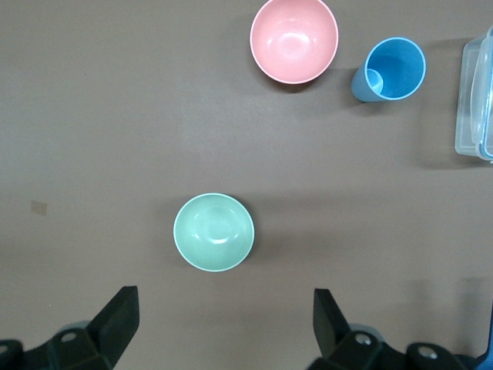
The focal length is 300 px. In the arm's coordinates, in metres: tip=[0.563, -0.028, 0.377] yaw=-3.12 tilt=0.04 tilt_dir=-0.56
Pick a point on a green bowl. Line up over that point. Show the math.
Green bowl: at (212, 230)
Spot straight below the gripper: (248, 199)
Offset right in the picture: about -0.064 m
Offset up in the picture: about -0.056 m
Picture right, in the arm's axes = (cos(yaw), sin(yaw)) = (cos(-3.12), sin(-3.12)) = (-1.000, -0.022)
Picture up, in the arm's axes = (-sin(yaw), cos(yaw)) = (0.022, -1.000)
Move = offset right * picture right + offset up * picture up = -0.064 * (-1.000, -0.022) + (-0.056) * (0.022, -1.000) = (0.063, 0.057) m
New position = tip + move = (0.563, -0.028) + (0.063, 0.057) = (0.626, 0.029) m
Distance to move = sqrt(0.063^2 + 0.057^2) = 0.085 m
Already lined up (within 0.02 m)? 0.085 >= 0.02, so no
